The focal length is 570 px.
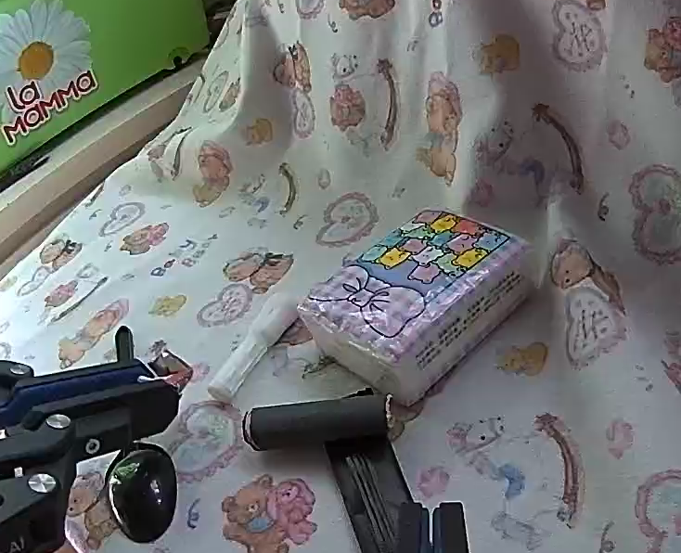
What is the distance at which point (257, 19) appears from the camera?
0.310m

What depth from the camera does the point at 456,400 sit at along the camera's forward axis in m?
0.185

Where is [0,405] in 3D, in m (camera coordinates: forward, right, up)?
(0.150, -0.106, -0.034)

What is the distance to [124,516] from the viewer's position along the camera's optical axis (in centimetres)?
17.6

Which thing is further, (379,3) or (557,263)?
(379,3)

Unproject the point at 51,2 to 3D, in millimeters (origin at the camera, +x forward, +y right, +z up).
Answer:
(422, -264, 253)

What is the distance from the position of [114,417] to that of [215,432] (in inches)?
1.88

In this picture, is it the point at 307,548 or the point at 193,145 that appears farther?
the point at 193,145

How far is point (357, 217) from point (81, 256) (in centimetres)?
18.4

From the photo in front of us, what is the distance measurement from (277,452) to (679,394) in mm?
131

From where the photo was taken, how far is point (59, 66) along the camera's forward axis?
457 millimetres

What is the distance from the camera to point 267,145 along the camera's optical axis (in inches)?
12.84

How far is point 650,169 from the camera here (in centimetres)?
18.3

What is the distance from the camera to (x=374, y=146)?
0.272 metres

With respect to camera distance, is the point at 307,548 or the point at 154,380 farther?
the point at 154,380

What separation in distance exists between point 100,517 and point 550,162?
21.9cm

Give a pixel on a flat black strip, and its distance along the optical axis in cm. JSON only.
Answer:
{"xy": [372, 489], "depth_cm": 16.1}

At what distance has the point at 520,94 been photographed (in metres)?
0.207
